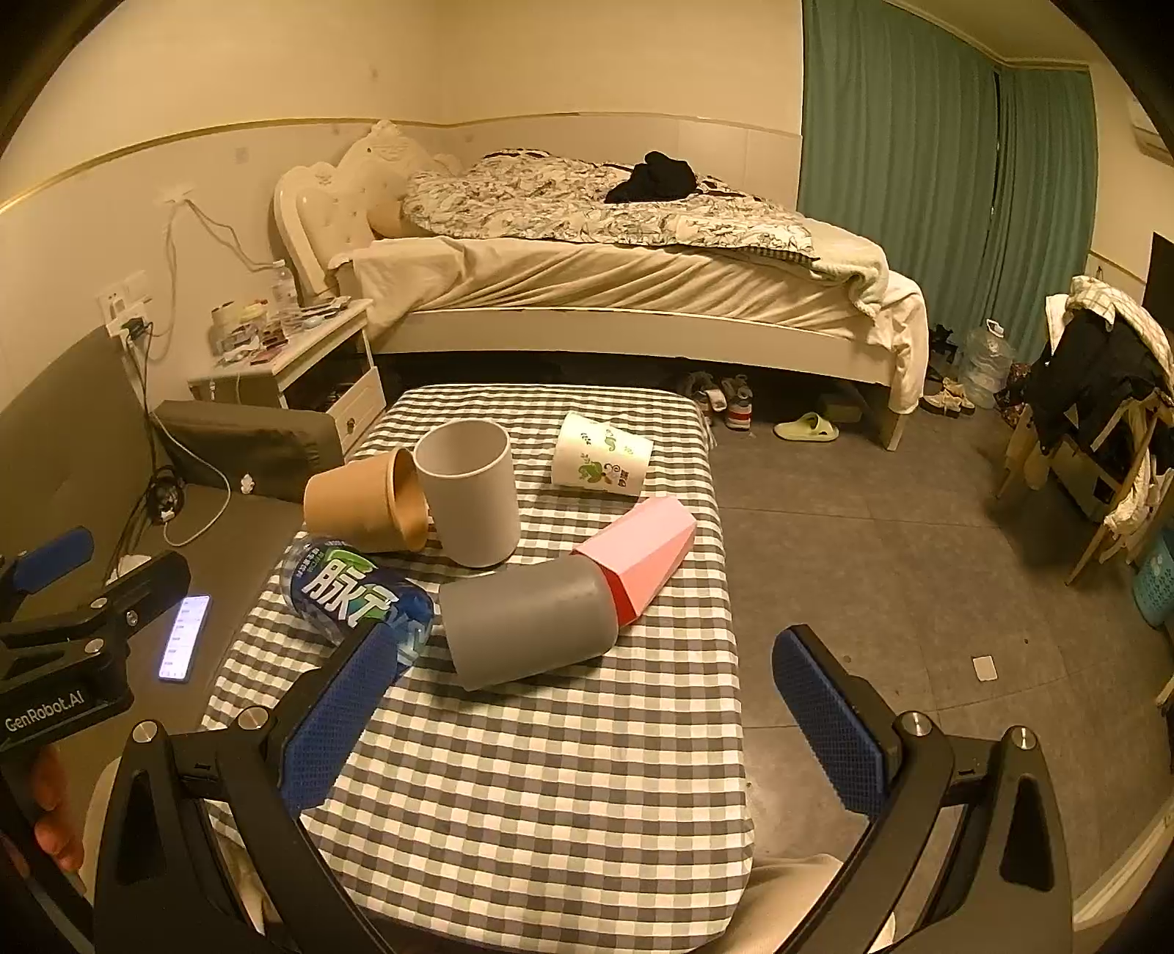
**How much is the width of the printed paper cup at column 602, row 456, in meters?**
0.08 m

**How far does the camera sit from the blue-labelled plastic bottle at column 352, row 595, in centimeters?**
25 cm

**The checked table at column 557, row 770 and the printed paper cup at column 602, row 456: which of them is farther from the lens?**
the printed paper cup

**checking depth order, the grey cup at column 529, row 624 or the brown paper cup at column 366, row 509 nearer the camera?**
the grey cup

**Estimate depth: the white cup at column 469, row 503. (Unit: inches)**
12 in

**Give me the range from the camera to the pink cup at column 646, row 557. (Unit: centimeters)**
30 cm

